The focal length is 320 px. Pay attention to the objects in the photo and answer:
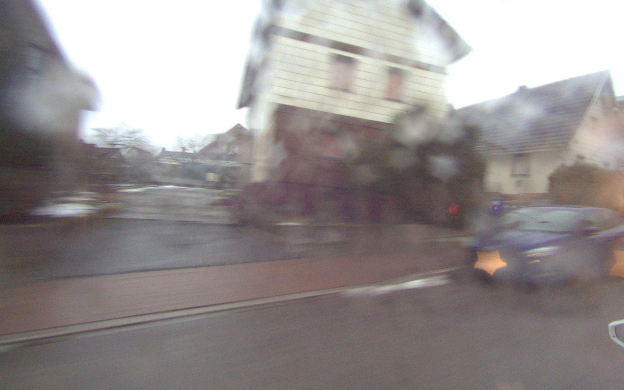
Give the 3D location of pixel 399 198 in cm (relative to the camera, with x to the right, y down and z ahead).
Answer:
(253, 3, 956)

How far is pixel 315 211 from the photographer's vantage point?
31.1 ft

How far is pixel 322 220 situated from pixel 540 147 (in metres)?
15.3

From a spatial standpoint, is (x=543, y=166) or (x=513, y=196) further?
(x=513, y=196)

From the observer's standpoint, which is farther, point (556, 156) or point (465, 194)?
point (556, 156)

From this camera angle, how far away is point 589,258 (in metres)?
5.64

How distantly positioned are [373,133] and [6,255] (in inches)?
389

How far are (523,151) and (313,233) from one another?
15967 mm

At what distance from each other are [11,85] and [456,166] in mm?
10820

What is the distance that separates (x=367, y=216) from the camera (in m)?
11.3

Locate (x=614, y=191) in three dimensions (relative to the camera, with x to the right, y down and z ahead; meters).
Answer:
(14.79, -0.26, 15.76)

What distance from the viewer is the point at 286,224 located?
26.7ft

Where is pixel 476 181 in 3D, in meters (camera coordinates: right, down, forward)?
(5.41, -0.51, 10.67)

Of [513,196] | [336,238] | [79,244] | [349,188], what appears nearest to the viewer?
[79,244]

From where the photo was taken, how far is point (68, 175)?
6356 millimetres

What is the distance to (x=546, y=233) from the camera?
5626 millimetres

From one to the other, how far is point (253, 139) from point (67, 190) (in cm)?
841

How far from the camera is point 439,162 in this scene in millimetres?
9830

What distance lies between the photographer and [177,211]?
11.5 metres

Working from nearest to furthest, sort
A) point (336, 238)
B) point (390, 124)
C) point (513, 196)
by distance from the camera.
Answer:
point (336, 238) < point (390, 124) < point (513, 196)

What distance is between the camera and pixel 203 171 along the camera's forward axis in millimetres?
27800

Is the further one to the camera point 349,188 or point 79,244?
point 349,188

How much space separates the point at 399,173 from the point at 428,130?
167 centimetres
